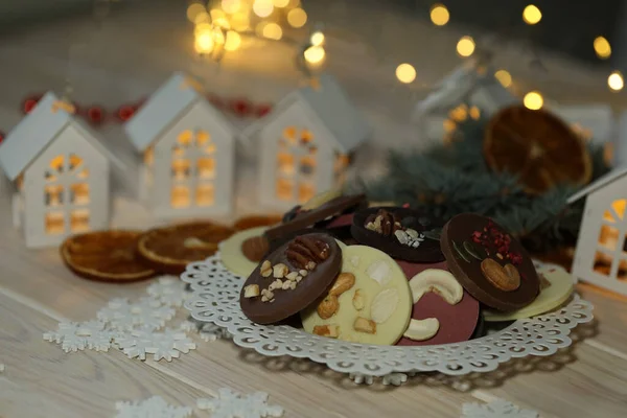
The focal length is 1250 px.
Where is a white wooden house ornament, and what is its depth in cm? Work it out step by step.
Position in the image: (184, 152)
Edges: (169, 78), (196, 215)
Span in the image = √((196 - 169)² + (215 - 78)²) = 140 px
Physical span ≈ 9.8 cm
Depth = focal length × physical span / span in the image = 1250 × 9.8 / 140 = 87.5 cm
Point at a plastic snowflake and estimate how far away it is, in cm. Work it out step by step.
Position in the image: (155, 344)
Edges: (115, 341), (194, 345)
Span in the image = √((194 - 115)² + (345 - 341)²) = 79 px
Physical span ≈ 4.4 cm
Depth = focal length × physical span / span in the image = 1250 × 4.4 / 79 = 69.6 cm
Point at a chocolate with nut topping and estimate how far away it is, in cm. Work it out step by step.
Position in the image: (315, 215)
Edges: (264, 235), (365, 195)
Span in the image = √((365 - 264)² + (235 - 195)²) = 109 px
Physical span ≈ 6.3 cm
Depth = focal length × physical span / span in the image = 1250 × 6.3 / 109 = 72.2 cm
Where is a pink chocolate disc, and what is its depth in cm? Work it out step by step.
Position in the image: (442, 310)
Edges: (399, 260), (464, 340)
Span in the image = √((464 - 399)² + (340 - 260)²) = 103 px
Physical span ≈ 5.5 cm
Depth = focal length × physical span / span in the image = 1250 × 5.5 / 103 = 66.7 cm
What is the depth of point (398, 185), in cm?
86.5
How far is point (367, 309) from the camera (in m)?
0.671
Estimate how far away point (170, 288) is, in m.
0.766
